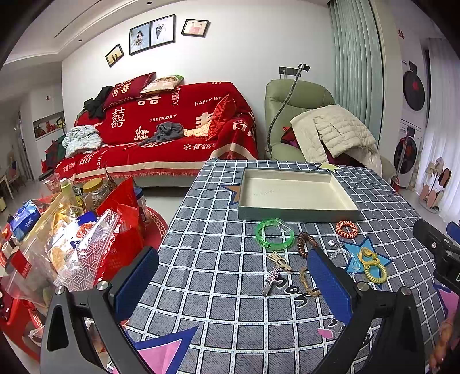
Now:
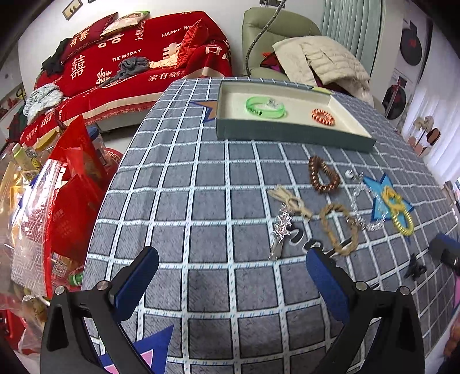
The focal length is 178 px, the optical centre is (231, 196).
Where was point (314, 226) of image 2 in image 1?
[295, 278]
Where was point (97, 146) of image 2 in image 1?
[140, 204]
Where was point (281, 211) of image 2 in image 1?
[273, 268]
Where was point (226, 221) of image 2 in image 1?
[238, 272]
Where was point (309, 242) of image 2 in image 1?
[289, 287]
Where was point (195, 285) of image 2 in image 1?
[216, 305]
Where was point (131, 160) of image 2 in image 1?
[178, 227]
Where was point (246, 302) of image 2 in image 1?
[244, 317]
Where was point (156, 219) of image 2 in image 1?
[195, 267]
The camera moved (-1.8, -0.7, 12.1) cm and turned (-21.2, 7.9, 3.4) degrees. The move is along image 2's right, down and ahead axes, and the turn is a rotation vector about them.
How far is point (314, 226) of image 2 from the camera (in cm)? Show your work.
Same point in image 1: (295, 278)
Lens distortion: too large to triangulate
Depth ≈ 16.8 cm
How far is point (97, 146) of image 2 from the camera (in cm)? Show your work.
Same point in image 1: (140, 204)
Lens distortion: too large to triangulate
Depth ≈ 41.4 cm
